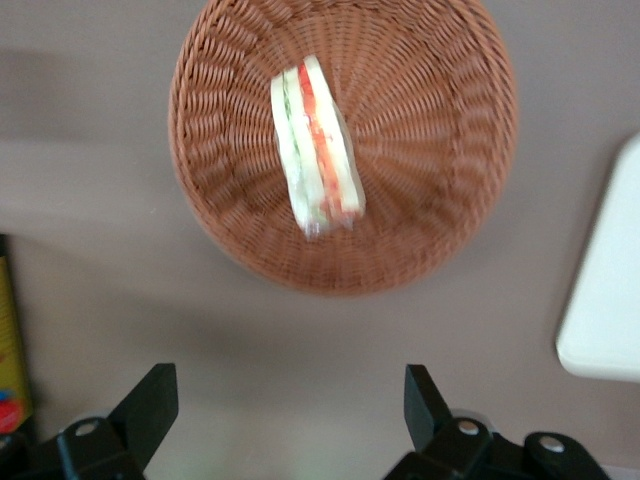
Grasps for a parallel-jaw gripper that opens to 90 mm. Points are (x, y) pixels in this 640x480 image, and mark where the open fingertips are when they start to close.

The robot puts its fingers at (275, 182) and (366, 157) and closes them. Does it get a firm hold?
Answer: Yes

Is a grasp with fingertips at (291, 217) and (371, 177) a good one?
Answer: Yes

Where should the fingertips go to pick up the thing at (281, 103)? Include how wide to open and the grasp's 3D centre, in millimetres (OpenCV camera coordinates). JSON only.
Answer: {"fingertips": [[279, 182], [356, 147]], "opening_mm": 66, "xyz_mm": [-4, -61, 297]}

